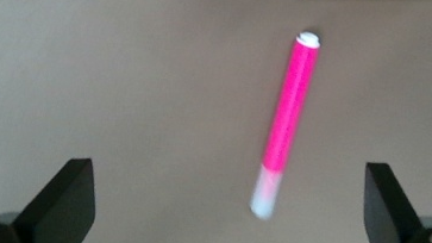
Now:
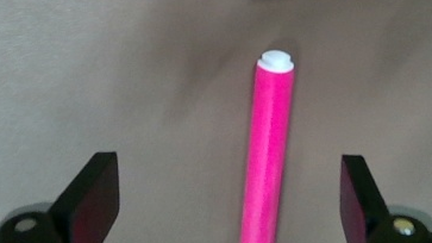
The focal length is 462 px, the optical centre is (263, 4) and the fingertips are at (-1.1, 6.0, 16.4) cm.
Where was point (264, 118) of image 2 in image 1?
[296, 75]
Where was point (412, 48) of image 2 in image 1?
[396, 45]
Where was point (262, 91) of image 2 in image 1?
[297, 57]
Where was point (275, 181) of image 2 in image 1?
[296, 119]
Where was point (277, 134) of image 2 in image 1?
[303, 87]
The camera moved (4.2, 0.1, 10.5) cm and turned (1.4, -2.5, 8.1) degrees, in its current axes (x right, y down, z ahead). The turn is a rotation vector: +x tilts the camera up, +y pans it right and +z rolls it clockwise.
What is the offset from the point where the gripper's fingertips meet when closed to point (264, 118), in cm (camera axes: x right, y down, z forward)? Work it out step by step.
Match in image 1: (296, 75)
Lens distortion: small
With the camera's turn undone = (296, 75) rotated by (-1.4, 2.5, -8.1) degrees = (327, 80)
Disparity in x = 327 - 264 = 63 px
Pixels from centre = 327 - 263 = 64 px
Depth = (focal length · move right - pixels from centre · move ahead) / disparity = (462 · 4.2 - 64 · 10.5) / 63 = (1940.4 - 672) / 63 = 1268.4 / 63 = 20.1 cm
Right of the camera = (x - centre x) · depth / focal length = (264 - 263) · 20.1 / 462 = 0.0 cm
Down from the camera = (y - centre y) · depth / focal length = (118 - 4) · 20.1 / 462 = 5.0 cm
From the fingertips = (right, down, depth) - fingertips = (0.0, 5.0, 20.1) - (-1.1, 6.0, 16.4) = (1.1, -1.0, 3.7) cm
Between the fingers? no
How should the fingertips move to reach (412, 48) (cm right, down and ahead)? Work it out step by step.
Match in image 1: (396, 45)
Lens distortion: small
With the camera's turn undone = (396, 45) rotated by (-1.4, 2.5, -8.1) degrees = (424, 36)
Disparity in x = 424 - 412 = 12 px
Pixels from centre = 424 - 263 = 161 px
Depth = (focal length · move right - pixels from centre · move ahead) / disparity = (462 · 4.2 - 161 · 10.5) / 12 = (1940.4 - 1690.5) / 12 = 249.9 / 12 = 20.8 cm
Right of the camera = (x - centre x) · depth / focal length = (412 - 263) · 20.8 / 462 = 6.7 cm
Down from the camera = (y - centre y) · depth / focal length = (48 - 4) · 20.8 / 462 = 2.0 cm
From the fingertips = (right, down, depth) - fingertips = (6.7, 2.0, 20.8) - (-1.1, 6.0, 16.4) = (7.8, -4.0, 4.4) cm
Between the fingers? no
